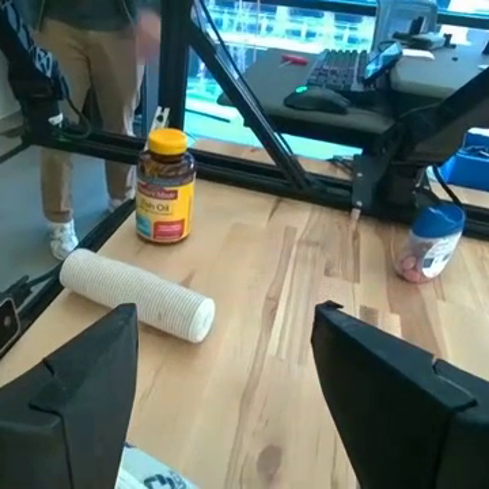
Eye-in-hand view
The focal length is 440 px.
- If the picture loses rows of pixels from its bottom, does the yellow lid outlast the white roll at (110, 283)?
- Yes.
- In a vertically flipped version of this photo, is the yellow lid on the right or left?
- Left.
